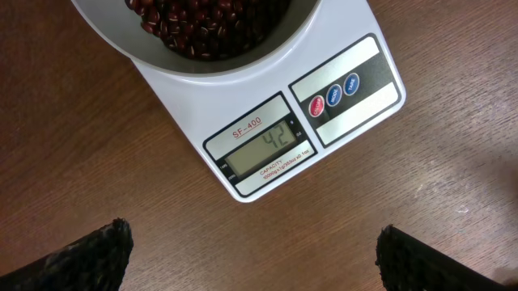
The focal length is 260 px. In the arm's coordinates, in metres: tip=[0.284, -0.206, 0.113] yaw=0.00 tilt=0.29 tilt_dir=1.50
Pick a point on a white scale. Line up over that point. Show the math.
White scale: pixel (340, 121)
Going straight down, the gripper lands at: (255, 167)
Offset right in the picture ≈ 0.063 m
Offset up in the picture ≈ 0.035 m
Picture right, in the arm's axes = (cos(yaw), sin(yaw)) = (cos(0.00), sin(0.00)) = (1.000, 0.000)
Picture up, in the arm's axes = (-sin(yaw), cos(yaw)) = (0.000, 1.000)
Move = offset right · picture right + offset up · picture up = 0.063 · (1.000, 0.000) + 0.035 · (0.000, 1.000) = (0.063, 0.035) m
New position = tip + move = (0.284, -0.206) + (0.063, 0.035) = (0.347, -0.171) m
Distance to move = √(0.063² + 0.035²) = 0.072 m
Lined up before the move (within 0.02 m)? 0.072 ≥ 0.02, so no
